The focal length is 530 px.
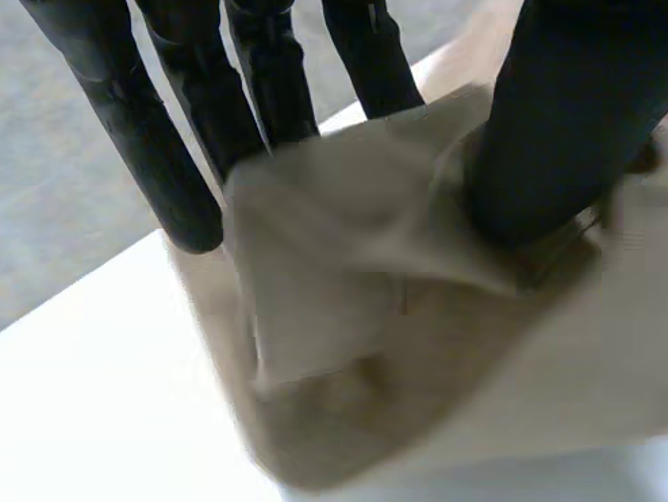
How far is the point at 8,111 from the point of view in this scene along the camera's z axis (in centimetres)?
59.1

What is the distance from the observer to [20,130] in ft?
1.969

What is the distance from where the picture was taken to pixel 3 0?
0.559 metres

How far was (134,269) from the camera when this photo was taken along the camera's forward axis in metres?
0.573

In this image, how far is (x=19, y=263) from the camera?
2.110 feet

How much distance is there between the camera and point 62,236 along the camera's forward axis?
0.647m

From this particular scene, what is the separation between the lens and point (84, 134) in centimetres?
62.0

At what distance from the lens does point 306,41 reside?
0.655 metres

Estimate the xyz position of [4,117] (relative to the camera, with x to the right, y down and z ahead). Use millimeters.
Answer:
(-365, -149, 592)

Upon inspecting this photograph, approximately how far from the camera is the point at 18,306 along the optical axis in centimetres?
65.8
